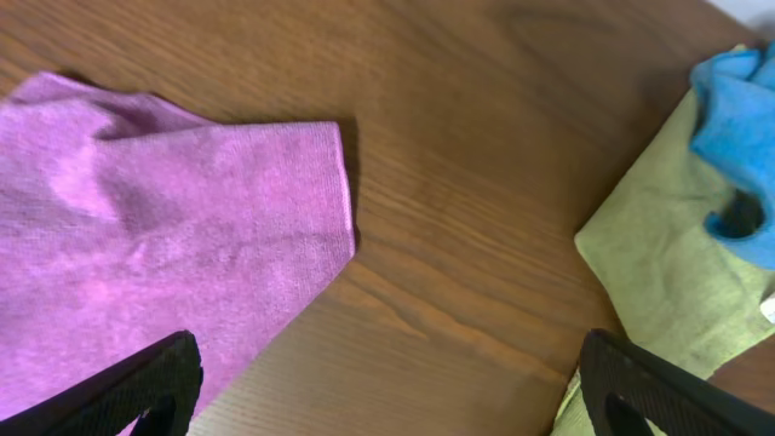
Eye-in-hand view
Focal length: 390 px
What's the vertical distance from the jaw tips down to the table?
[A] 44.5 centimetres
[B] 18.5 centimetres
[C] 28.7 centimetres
[B]
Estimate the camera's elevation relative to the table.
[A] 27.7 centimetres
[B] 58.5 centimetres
[A]
